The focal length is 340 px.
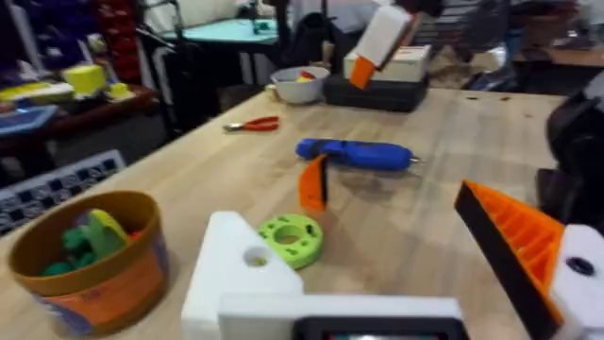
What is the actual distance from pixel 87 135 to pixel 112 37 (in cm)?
99.5

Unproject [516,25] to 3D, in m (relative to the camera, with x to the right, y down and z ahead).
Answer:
(1.005, -0.686, 1.587)

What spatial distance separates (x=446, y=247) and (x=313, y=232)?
0.539 feet

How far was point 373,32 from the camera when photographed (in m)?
0.373

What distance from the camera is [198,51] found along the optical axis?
247.8 cm

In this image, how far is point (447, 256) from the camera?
410mm

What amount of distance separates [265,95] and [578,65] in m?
1.291

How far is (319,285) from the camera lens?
1.280 ft

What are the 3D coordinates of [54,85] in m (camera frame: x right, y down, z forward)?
(-1.169, -0.420, 1.639)

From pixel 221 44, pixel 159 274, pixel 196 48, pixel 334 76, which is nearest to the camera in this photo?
pixel 159 274

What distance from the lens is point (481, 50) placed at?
148.9 cm

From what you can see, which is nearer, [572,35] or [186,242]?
[186,242]

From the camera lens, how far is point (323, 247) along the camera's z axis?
0.441 metres

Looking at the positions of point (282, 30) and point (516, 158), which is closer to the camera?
point (516, 158)

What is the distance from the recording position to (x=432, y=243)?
433 millimetres

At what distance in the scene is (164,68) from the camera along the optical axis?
8.897 feet

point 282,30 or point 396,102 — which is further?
point 282,30

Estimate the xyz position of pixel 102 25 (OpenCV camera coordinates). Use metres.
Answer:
(-1.777, -1.340, 3.100)

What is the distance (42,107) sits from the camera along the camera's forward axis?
1.401 m

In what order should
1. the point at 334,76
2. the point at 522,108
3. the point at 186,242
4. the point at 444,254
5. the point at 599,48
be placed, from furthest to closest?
the point at 599,48 > the point at 334,76 > the point at 522,108 > the point at 186,242 > the point at 444,254

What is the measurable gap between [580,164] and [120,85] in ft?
5.591

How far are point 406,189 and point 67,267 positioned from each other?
1.474ft

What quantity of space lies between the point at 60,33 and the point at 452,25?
2990 mm
